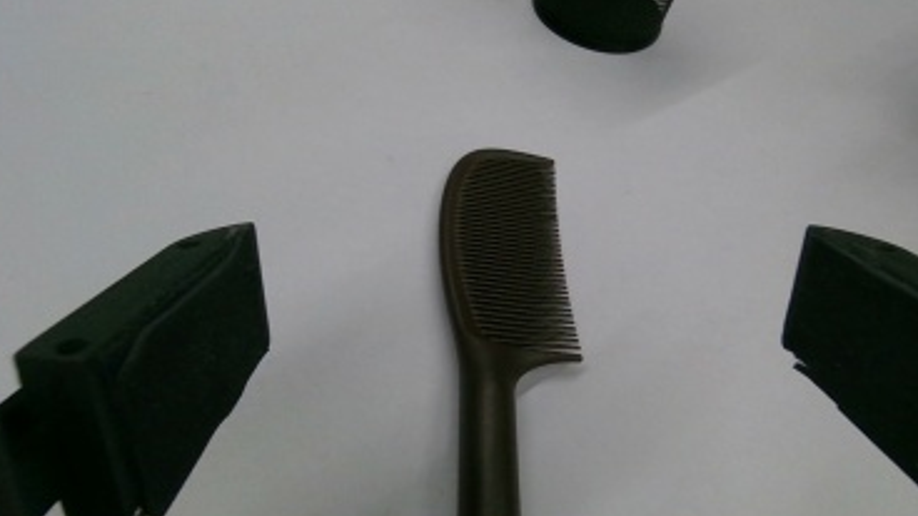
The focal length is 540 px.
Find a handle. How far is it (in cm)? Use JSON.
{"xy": [490, 487], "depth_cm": 15.9}
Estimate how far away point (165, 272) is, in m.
0.075
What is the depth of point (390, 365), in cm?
19.1
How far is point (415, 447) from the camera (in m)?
0.177
